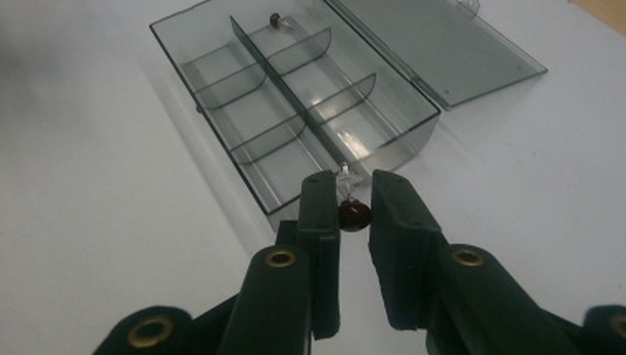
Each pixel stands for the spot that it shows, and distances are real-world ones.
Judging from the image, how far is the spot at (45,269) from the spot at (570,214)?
Somewhere around 13.4 inches.
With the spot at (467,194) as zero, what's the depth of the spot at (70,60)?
3.0 inches behind.
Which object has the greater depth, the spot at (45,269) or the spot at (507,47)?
The spot at (507,47), it's more distant.
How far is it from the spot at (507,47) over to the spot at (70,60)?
Estimated: 15.0 inches.
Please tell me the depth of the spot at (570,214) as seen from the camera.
9.1 inches, roughly.
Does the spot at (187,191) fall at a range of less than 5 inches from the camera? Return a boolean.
False
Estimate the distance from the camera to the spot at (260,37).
Roughly 12.5 inches.
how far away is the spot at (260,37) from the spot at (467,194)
About 8.5 inches.
